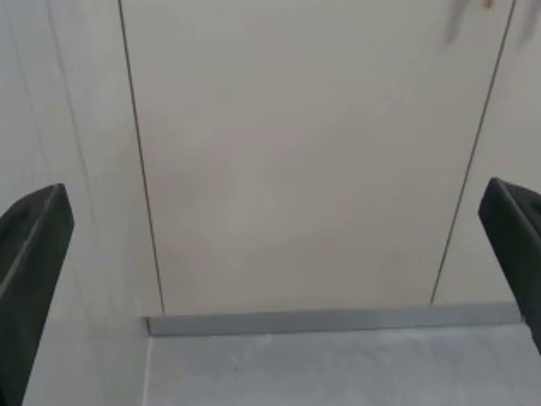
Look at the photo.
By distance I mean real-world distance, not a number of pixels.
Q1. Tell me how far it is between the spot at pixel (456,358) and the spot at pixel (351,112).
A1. ~45.4 centimetres

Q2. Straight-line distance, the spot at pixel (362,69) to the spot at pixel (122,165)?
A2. ~27.9 centimetres

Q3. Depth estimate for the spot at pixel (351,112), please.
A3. ~62.4 centimetres

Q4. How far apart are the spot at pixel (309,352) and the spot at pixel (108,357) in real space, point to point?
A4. ~36.8 centimetres

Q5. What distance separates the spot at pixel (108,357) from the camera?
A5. ~58.0 centimetres

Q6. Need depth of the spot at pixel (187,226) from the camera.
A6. ~68.5 centimetres

